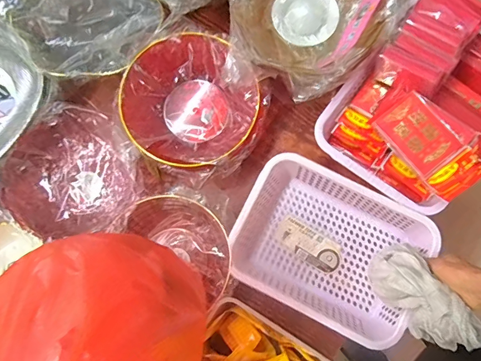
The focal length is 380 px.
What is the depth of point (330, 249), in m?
0.599
